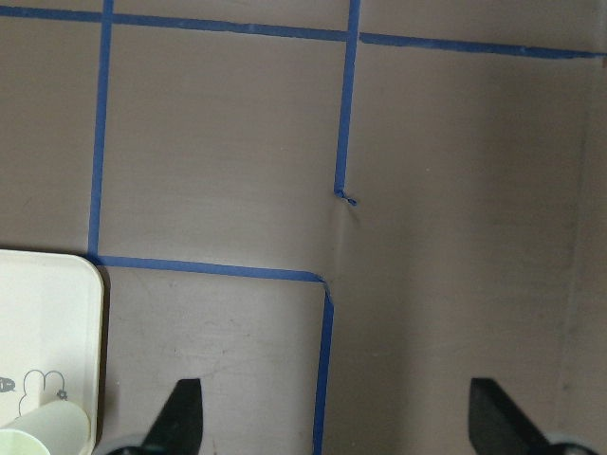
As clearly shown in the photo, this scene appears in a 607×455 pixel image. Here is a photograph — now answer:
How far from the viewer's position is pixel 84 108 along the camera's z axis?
436 millimetres

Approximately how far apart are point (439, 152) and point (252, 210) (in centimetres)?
19.4

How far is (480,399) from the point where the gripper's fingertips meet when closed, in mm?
48

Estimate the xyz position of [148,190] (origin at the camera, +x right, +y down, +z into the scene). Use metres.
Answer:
(-0.157, -0.039, 0.440)

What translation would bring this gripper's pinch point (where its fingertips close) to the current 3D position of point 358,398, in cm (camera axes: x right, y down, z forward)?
(4.1, 11.5, 28.7)

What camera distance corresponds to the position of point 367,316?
444 millimetres

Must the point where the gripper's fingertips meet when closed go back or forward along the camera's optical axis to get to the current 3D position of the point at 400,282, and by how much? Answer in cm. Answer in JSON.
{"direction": "forward", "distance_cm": 28.1}

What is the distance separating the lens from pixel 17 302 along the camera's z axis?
0.45 meters

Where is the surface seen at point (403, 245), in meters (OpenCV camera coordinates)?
(0.098, 0.016, 0.440)

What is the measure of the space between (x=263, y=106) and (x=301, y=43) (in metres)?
0.07

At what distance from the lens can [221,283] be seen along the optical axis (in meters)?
0.44

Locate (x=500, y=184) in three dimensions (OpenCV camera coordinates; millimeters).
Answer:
(193, -45, 436)

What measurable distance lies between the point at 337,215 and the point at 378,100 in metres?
0.12

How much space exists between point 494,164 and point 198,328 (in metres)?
0.34

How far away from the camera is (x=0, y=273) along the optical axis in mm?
444

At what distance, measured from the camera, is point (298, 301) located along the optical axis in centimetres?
44.4

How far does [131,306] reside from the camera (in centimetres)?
44.6

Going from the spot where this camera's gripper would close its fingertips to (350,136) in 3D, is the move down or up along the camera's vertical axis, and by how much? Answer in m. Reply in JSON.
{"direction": "up", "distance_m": 0.149}

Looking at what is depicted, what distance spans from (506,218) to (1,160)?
0.51 metres

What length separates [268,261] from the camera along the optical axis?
442 millimetres

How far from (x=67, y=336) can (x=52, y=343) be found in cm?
1.8

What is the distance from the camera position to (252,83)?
434 millimetres
